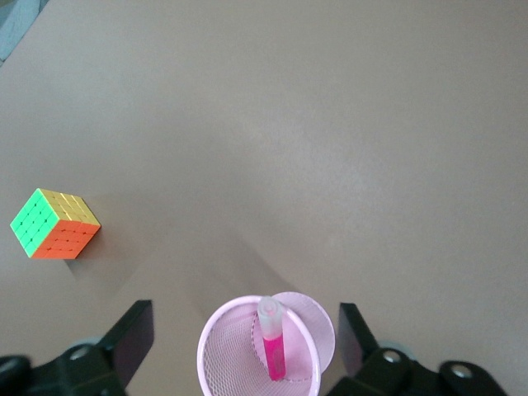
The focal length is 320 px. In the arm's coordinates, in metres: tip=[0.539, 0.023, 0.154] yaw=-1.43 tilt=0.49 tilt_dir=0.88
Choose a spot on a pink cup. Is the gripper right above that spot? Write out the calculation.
Pink cup: at (221, 355)
Spot straight below the gripper: (279, 314)
Gap right in the picture ≈ -0.061 m
Gap up in the picture ≈ -0.036 m
Picture right, in the arm's axes = (cos(yaw), sin(yaw)) = (cos(-1.43), sin(-1.43)) = (0.140, -0.990)
Picture up, in the arm's axes = (-sin(yaw), cos(yaw)) = (0.990, 0.140)
Move = gap right · picture right + gap up · picture up = -0.061 · (0.140, -0.990) + (-0.036) · (0.990, 0.140) = (-0.044, 0.055) m
Goal = tip + move = (0.539, 0.023) + (-0.044, 0.055) = (0.495, 0.078) m
Length of the move = √((-0.044)² + 0.055²) = 0.070 m
Lined up (within 0.02 m)? 0.070 ≥ 0.02, so no
